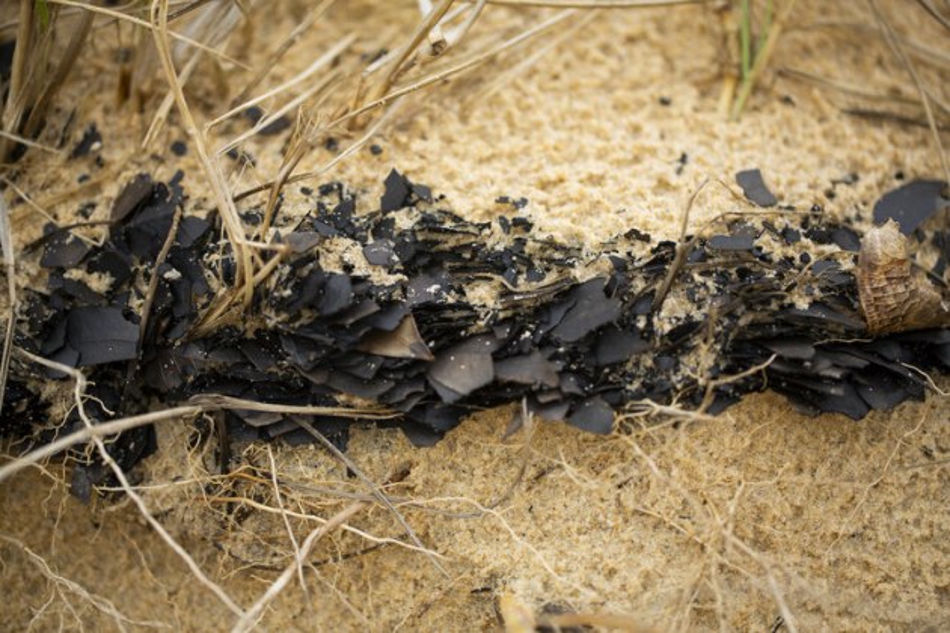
How wide is the charcoal fragment at (101, 335) from the gripper's point of view? In centimeters, please. Answer in JSON.
Answer: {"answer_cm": 1.6}
